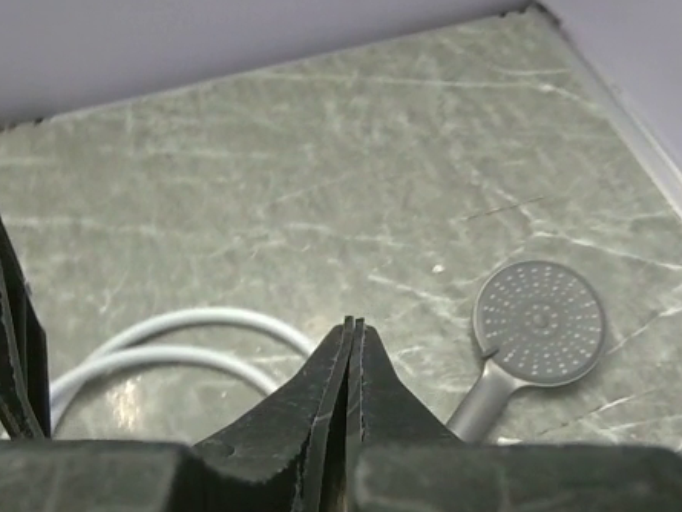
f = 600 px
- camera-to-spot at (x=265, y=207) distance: 633 millimeters
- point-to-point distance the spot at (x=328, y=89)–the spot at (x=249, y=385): 371 millimeters
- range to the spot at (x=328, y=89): 723 millimeters
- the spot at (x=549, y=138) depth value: 680 millimeters
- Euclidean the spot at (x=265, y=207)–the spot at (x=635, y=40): 455 millimeters
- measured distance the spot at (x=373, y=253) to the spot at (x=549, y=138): 257 millimeters
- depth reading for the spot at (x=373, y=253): 602 millimeters
